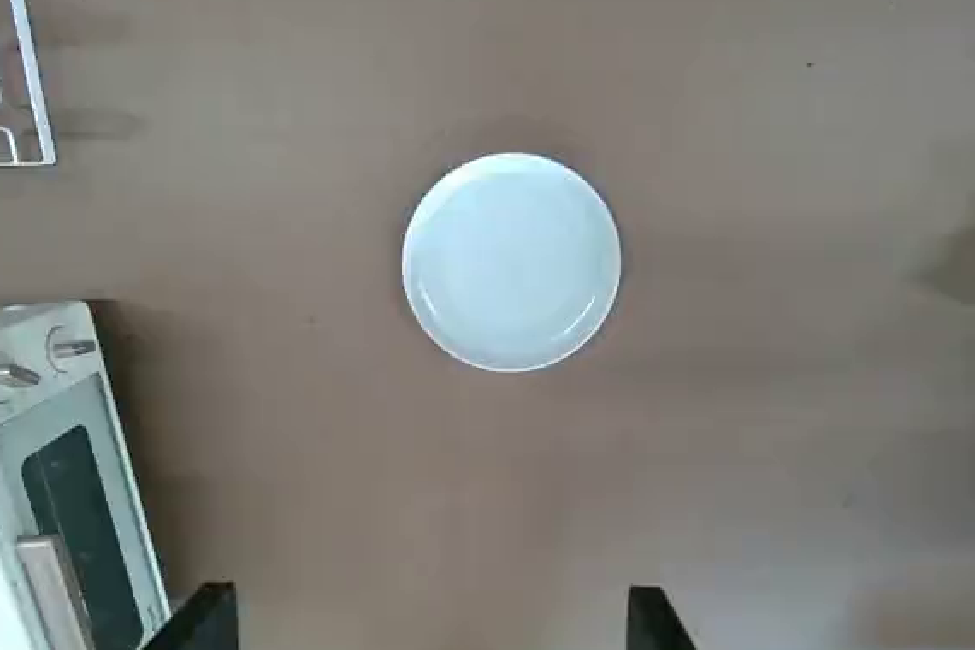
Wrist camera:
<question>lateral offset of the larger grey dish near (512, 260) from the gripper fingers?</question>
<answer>Right: 3.6 centimetres</answer>
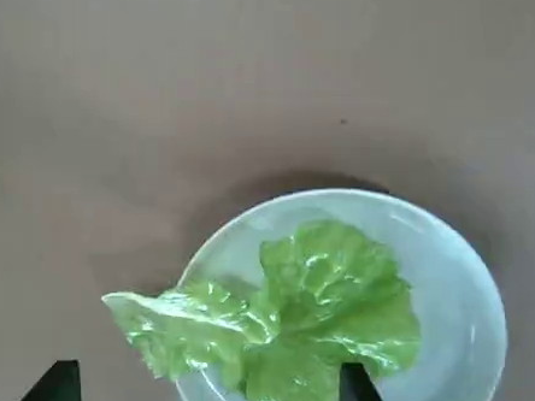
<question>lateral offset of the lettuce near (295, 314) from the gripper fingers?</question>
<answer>Right: 3.9 centimetres</answer>
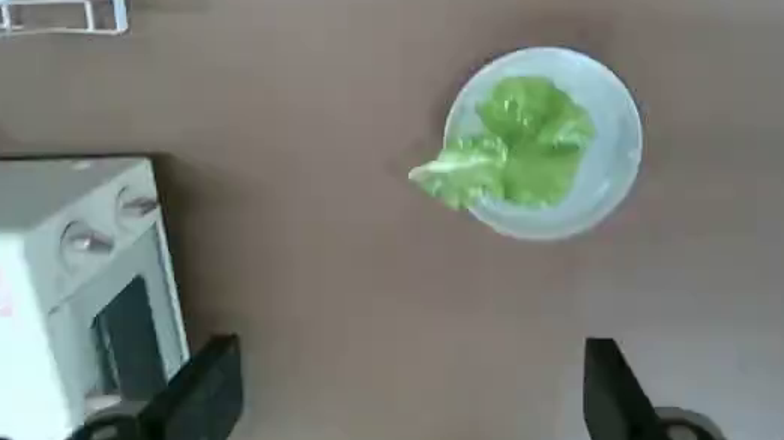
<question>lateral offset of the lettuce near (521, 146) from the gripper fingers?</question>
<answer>Right: 7.2 centimetres</answer>
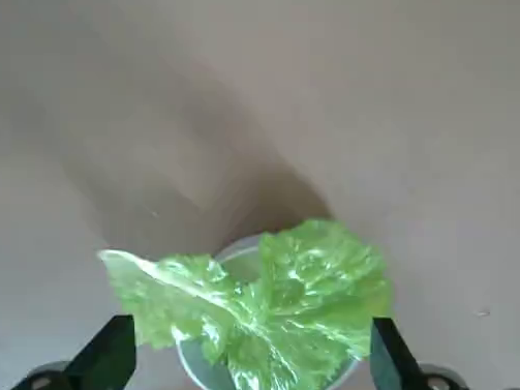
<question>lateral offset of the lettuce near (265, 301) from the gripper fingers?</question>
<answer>Right: 0.1 centimetres</answer>
